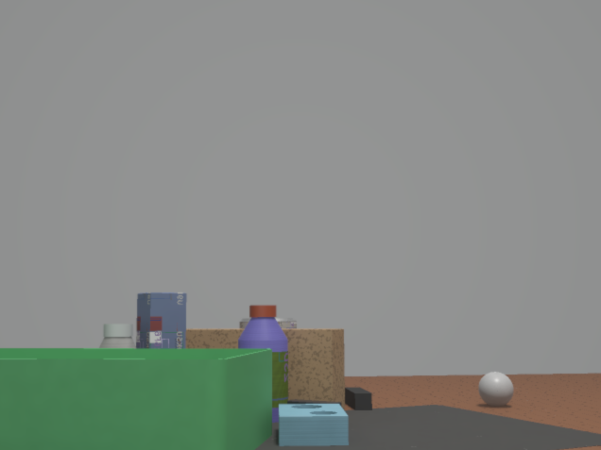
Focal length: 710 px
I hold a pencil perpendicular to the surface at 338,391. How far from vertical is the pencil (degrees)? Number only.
90
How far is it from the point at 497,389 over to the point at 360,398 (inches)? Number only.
6.6
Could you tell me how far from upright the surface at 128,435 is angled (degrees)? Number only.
0
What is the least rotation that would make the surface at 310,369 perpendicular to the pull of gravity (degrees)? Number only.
90
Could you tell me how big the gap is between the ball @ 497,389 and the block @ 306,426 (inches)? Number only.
10.0
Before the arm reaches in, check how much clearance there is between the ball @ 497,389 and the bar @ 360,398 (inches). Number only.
5.5
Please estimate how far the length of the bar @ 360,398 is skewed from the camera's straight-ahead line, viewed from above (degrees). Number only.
6
